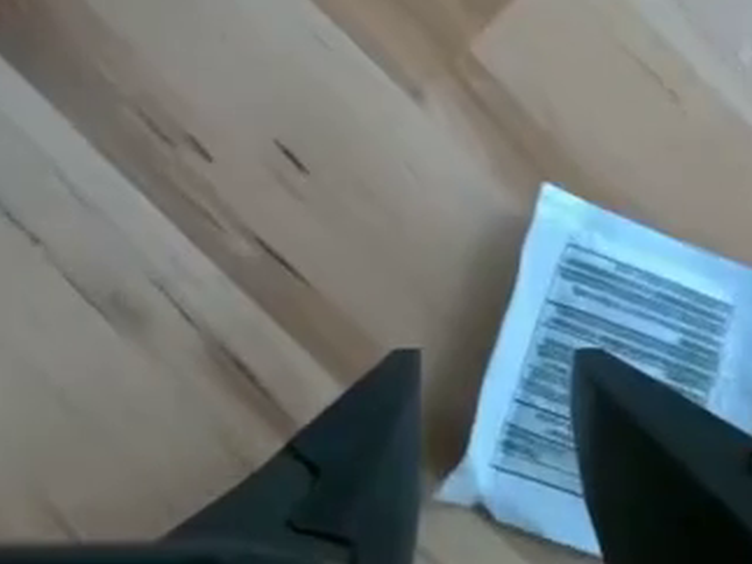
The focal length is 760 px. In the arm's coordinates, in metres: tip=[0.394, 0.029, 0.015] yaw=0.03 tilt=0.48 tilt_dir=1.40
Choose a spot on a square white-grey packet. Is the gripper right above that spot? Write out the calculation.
Square white-grey packet: pixel (625, 292)
Spot straight below the gripper: (483, 367)
Gap right in the picture ≈ 0.026 m
Gap up in the picture ≈ 0.014 m
Picture right, in the arm's axes = (cos(yaw), sin(yaw)) = (cos(0.03), sin(0.03)) = (1.000, 0.030)
Picture up, in the arm's axes = (-sin(yaw), cos(yaw)) = (-0.030, 1.000)
Move = gap right × picture right + gap up × picture up = 0.026 × (1.000, 0.030) + 0.014 × (-0.030, 1.000) = (0.026, 0.015) m
Target = tip + move = (0.394, 0.029) + (0.026, 0.015) = (0.420, 0.044) m
Distance to move = √(0.026² + 0.015²) = 0.030 m
Lined up (within 0.02 m)? 0.030 ≥ 0.02, so no
